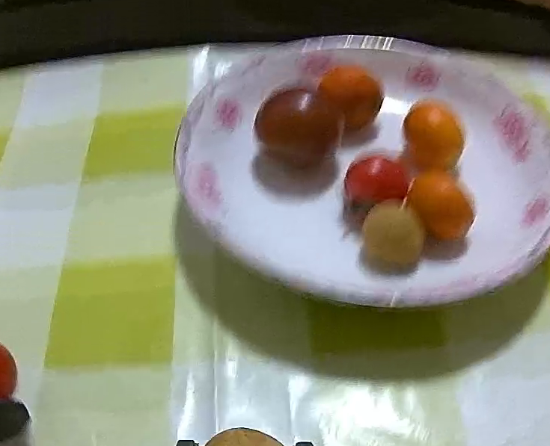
Give me the range from the camera to the point at (79,109).
[1] 67.9cm
[2] 32.5cm
2
What's the depth to the point at (34,231)?
[1] 13.1cm
[2] 51.9cm
[3] 6.6cm
[4] 26.1cm
4
Now determine: the point at (57,69) or the point at (323,259), which is farther from the camera?
[1] the point at (323,259)
[2] the point at (57,69)
2
Which is nearer in depth, the point at (445,134) or the point at (467,355)?
[1] the point at (467,355)
[2] the point at (445,134)
1
what depth is the point at (527,376) at
[1] 19.9cm
[2] 43.0cm
[3] 199.8cm
[4] 92.6cm
1
Length of the straight line joining the point at (57,69) and the point at (527,376)?
[1] 33.5cm
[2] 15.8cm
1
How far is the point at (445,134) from the point at (467,355)?
[1] 7.5cm
[2] 3.7cm
[3] 5.3cm
[4] 10.7cm
4
